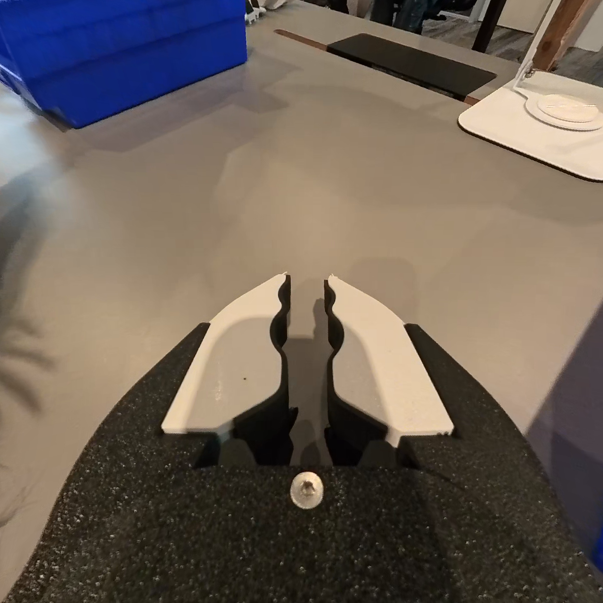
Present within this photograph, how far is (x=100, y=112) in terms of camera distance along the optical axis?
0.322m

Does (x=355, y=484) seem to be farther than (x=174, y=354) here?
No

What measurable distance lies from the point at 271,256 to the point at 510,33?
3997mm

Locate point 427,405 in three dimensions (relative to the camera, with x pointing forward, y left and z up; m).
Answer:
(0.067, -0.031, -0.025)

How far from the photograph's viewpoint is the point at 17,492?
13.6 cm

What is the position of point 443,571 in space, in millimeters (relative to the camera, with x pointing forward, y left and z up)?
(40, -21, -39)

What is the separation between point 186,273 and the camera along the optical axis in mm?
206

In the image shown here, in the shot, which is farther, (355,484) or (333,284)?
(333,284)

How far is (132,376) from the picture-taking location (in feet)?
0.544

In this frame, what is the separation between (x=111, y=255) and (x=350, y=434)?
0.744 feet

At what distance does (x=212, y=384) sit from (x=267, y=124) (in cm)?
33.7

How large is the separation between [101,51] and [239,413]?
0.412m

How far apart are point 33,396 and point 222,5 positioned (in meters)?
0.469

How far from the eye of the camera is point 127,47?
0.994ft

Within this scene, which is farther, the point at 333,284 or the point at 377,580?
the point at 333,284

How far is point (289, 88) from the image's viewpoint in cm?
37.2

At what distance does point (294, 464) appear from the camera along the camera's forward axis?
0.460 ft

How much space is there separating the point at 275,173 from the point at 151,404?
0.254 metres

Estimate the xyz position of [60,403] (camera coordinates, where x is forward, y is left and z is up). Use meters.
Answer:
(0.158, 0.135, -0.057)

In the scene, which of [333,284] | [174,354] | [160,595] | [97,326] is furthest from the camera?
[97,326]

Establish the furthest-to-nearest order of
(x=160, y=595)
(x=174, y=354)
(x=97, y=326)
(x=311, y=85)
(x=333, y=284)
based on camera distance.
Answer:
(x=311, y=85)
(x=97, y=326)
(x=333, y=284)
(x=174, y=354)
(x=160, y=595)

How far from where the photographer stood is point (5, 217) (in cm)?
24.1

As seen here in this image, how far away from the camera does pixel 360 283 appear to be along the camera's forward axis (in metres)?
0.199
